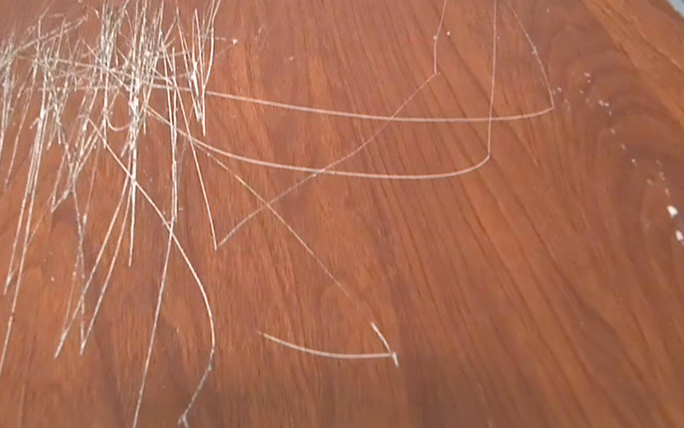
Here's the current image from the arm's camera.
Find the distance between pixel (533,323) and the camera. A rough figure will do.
About 20 cm
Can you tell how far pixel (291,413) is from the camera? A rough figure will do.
About 17 cm
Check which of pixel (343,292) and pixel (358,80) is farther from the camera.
Pixel (358,80)
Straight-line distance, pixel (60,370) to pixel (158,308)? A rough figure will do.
About 4 cm
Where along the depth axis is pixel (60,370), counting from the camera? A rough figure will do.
About 17 cm
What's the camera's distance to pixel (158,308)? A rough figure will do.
About 18 cm
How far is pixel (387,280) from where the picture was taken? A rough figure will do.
About 20 cm
